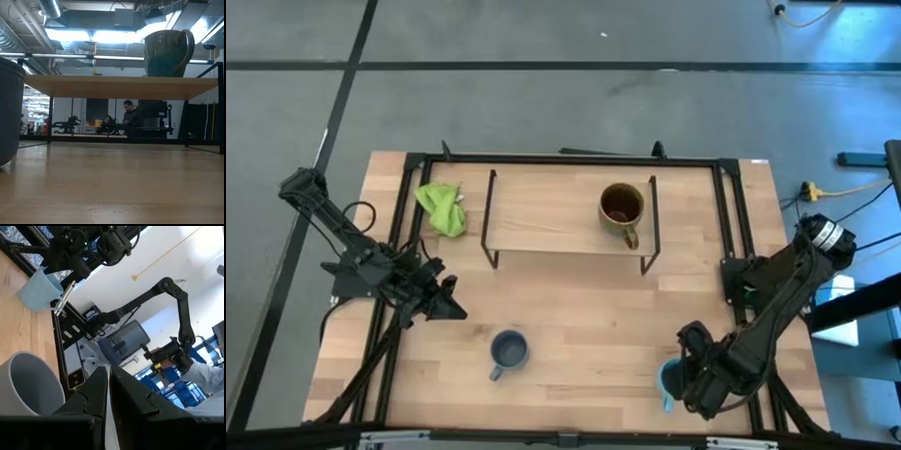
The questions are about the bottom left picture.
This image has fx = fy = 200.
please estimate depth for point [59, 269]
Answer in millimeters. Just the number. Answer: 534
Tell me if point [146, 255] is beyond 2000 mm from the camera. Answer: yes
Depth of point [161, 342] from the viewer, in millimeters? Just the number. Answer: 3049
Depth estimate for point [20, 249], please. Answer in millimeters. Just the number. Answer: 615
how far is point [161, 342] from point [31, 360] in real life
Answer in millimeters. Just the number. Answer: 2920
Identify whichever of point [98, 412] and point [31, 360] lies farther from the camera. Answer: point [31, 360]
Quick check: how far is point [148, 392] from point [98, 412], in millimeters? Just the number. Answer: 24
